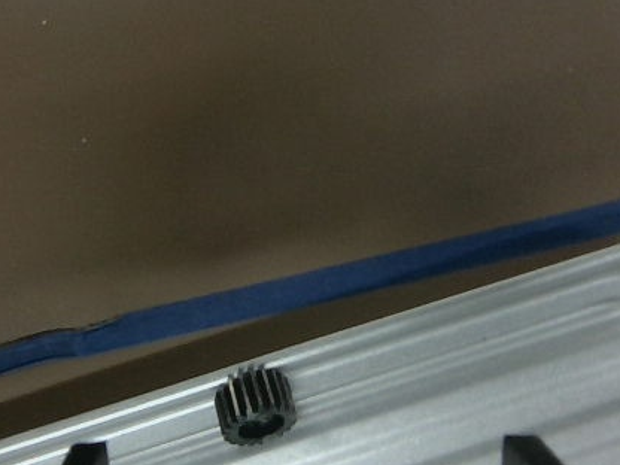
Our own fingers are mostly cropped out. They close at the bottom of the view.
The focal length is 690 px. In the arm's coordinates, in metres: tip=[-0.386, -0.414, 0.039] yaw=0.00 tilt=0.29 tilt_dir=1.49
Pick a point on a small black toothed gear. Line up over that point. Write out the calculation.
Small black toothed gear: at (255, 401)
Where the gripper would land: (289, 437)
Gap right in the image ≈ -0.010 m
Gap up in the image ≈ 0.011 m
Image right, in the arm's axes = (cos(yaw), sin(yaw)) = (cos(0.00), sin(0.00)) = (1.000, 0.000)
Image up, in the arm's axes = (-sin(yaw), cos(yaw)) = (0.000, 1.000)
Move = gap right · image right + gap up · image up = -0.010 · (1.000, 0.000) + 0.011 · (0.000, 1.000) = (-0.010, 0.011) m
New position = tip + move = (-0.386, -0.414) + (-0.010, 0.011) = (-0.396, -0.403) m
Distance to move = √((-0.010)² + 0.011²) = 0.015 m
Lined up already (within 0.02 m)? 0.015 < 0.02, so yes
